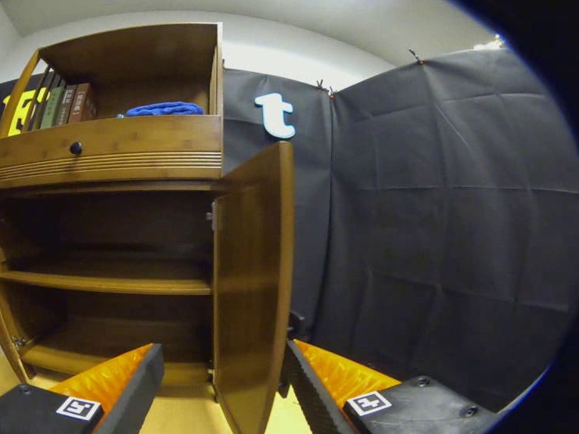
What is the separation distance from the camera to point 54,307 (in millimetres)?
506

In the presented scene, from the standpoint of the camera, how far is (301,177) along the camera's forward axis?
1.259 m

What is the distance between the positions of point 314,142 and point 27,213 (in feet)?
4.315

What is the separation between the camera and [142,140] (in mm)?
399

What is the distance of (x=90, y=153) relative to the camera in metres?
0.353

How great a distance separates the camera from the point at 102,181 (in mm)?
364

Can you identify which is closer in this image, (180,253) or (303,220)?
(180,253)

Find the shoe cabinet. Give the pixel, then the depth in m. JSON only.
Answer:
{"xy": [103, 158], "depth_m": 0.365}

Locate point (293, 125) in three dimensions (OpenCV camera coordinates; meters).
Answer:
(0.048, -0.547, 1.260)

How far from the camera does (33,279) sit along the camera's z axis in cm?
31.2

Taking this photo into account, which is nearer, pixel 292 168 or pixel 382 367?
pixel 292 168

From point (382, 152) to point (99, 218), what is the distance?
3.860 ft

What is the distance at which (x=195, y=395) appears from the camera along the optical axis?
47.7cm

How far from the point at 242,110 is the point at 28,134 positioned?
97.3cm

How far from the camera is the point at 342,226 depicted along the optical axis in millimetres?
1256

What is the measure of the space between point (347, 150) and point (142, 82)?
40.41 inches

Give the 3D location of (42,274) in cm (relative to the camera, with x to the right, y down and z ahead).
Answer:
(-56.5, 14.9, 35.7)

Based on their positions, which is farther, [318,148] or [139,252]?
[318,148]
